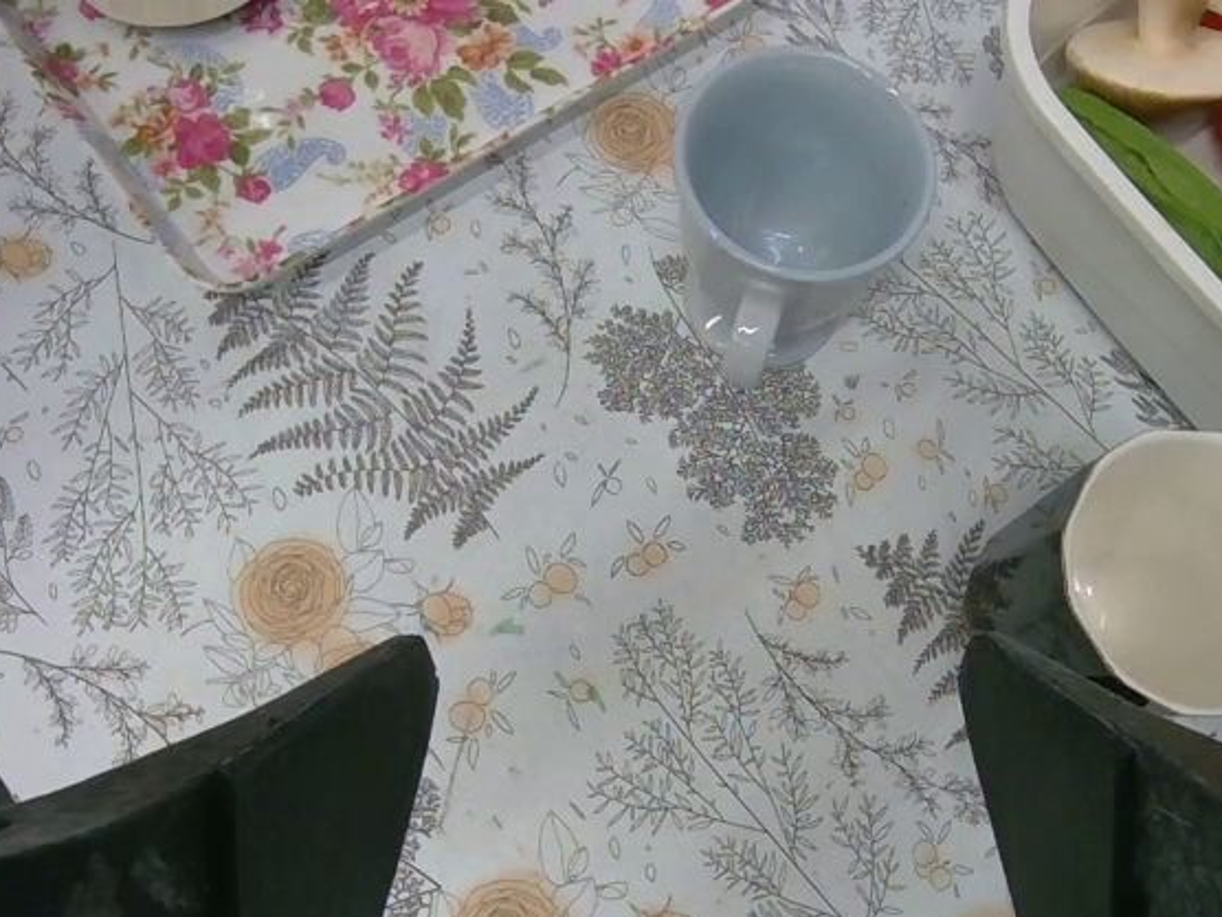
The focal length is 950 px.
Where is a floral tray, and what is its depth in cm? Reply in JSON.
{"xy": [282, 119], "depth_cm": 39.0}
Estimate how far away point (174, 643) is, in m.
0.342
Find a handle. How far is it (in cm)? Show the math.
Position in the image: (759, 308)
Edges: (736, 386), (766, 287)
Apparent span = √((766 - 736)² + (386 - 287)²) = 103 px
Actual span ≈ 3.3 cm
Depth = focal length × actual span / apparent span = 950 × 3.3 / 103 = 30.4 cm
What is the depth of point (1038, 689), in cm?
11.7
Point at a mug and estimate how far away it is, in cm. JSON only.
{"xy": [805, 174], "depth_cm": 35.0}
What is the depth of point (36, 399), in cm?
35.7
